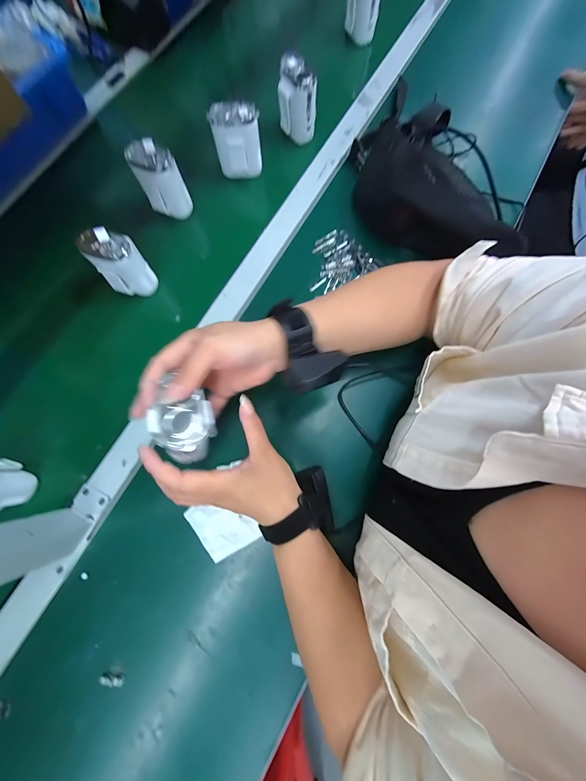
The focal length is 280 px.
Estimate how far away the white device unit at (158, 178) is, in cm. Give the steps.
Endpoints: (138, 139), (183, 220)
Actual size ≈ 13.6 cm
Size in the image = √((183 − 138)² + (220 − 139)²) = 93 px
Distance from the camera = focal length × actual size / size in the image = 280 × 13.6 / 93 = 40.9 cm
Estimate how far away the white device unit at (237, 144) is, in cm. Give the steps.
Endpoints: (231, 100), (237, 179)
Actual size ≈ 12.1 cm
Size in the image = √((237 − 231)² + (179 − 100)²) = 79 px
Distance from the camera = focal length × actual size / size in the image = 280 × 12.1 / 79 = 42.9 cm
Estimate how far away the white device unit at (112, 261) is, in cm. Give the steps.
Endpoints: (89, 229), (150, 296)
Actual size ≈ 12.4 cm
Size in the image = √((150 − 89)² + (296 − 229)²) = 91 px
Distance from the camera = focal length × actual size / size in the image = 280 × 12.4 / 91 = 38.2 cm
